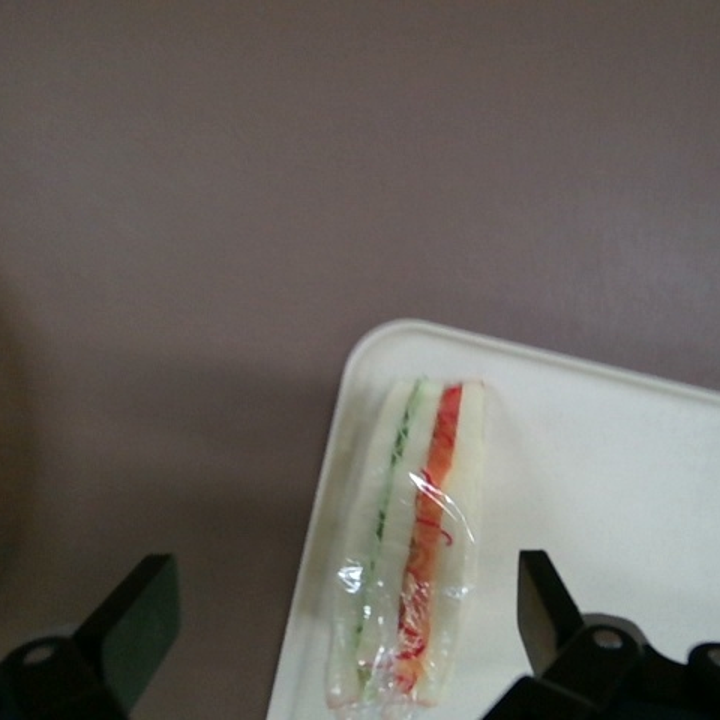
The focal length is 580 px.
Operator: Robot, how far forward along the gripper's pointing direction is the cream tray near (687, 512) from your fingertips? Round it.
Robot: 5 inches
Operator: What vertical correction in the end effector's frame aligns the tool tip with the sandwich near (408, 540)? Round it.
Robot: 2 inches down
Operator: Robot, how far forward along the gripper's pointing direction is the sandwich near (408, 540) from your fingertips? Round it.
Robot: 4 inches
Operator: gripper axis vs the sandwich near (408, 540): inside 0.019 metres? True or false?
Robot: false
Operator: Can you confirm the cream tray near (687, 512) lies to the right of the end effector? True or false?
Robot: true
